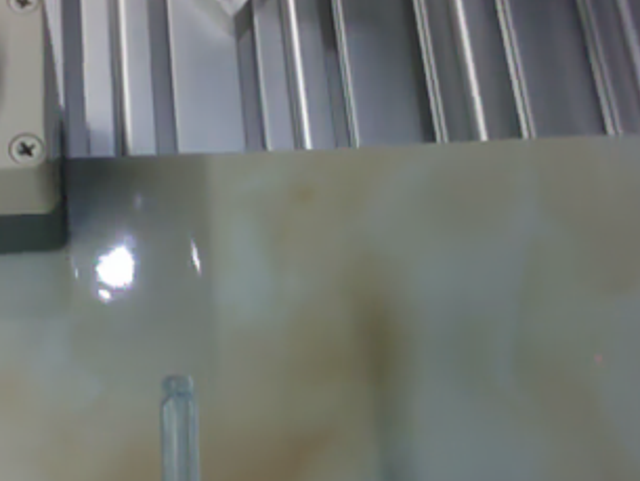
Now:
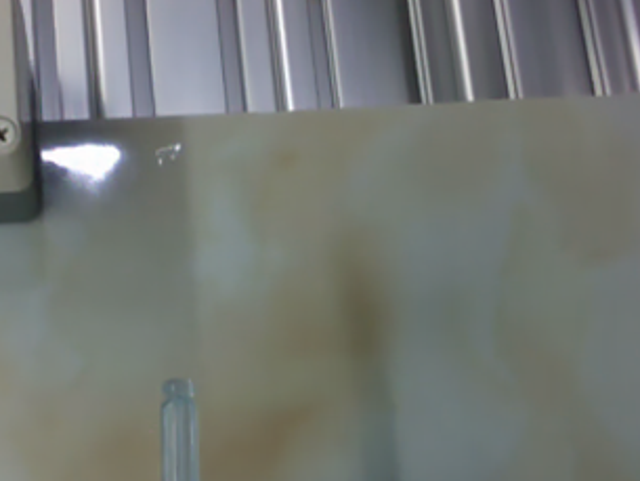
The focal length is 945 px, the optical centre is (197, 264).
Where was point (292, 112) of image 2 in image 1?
[310, 150]
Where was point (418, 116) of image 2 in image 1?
[433, 154]
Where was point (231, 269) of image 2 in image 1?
[251, 299]
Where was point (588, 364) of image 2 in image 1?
[611, 396]
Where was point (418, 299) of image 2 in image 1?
[437, 330]
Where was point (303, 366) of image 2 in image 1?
[322, 394]
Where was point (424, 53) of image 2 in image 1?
[438, 98]
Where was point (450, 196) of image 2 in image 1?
[466, 231]
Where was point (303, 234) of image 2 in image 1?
[321, 266]
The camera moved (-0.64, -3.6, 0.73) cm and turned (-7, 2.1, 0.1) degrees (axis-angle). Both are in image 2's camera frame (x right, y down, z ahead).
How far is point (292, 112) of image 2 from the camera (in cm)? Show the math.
Same point in image 1: (310, 150)
Lens distortion: small
Corrected for the turn = (310, 150) rotated by (7, -2.1, -0.1) degrees = (277, 31)
Shift in y = 31 - 112 = -81 px
Pixels from centre = 31 - 264 = -233 px
Depth = (focal length * move down - pixels from centre * move ahead) / shift = (945 * (-3.6) - (-233) * 0.73) / (-81) = (-3402 - (-170.09)) / (-81) = -3231.91 / (-81) = 39.9 cm
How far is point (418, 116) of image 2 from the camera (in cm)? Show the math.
Same point in image 1: (433, 154)
Lens distortion: small
Corrected for the turn = (433, 154) rotated by (7, -2.1, -0.1) degrees = (401, 36)
Shift in y = 36 - 116 = -80 px
Pixels from centre = 36 - 264 = -228 px
Depth = (focal length * move down - pixels from centre * move ahead) / shift = (945 * (-3.6) - (-228) * 0.73) / (-80) = (-3402 - (-166.44)) / (-80) = -3235.56 / (-80) = 40.4 cm
